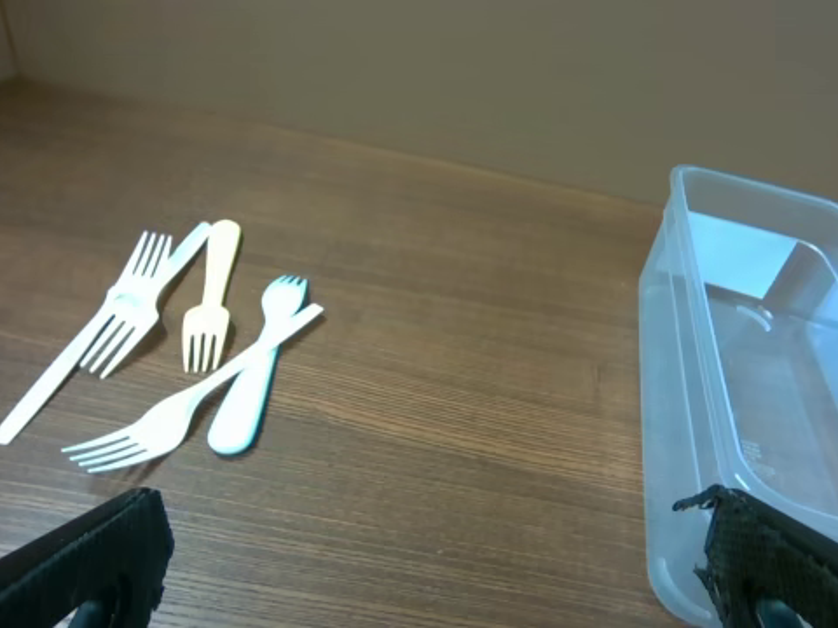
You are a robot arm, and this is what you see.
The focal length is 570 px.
Q: How far is the container at (x=817, y=409) laterally from where the fingertips are? (Unit: centimetres)
A: right by 25.5
Q: How far is the fork at (x=135, y=314) laterally from where the fingertips are? (Unit: centimetres)
A: left by 18.1
Q: How far forward of the tool tip is the container at (x=817, y=409), along the tool axis? (Unit: centimetres) Just the number.
A: 24.3
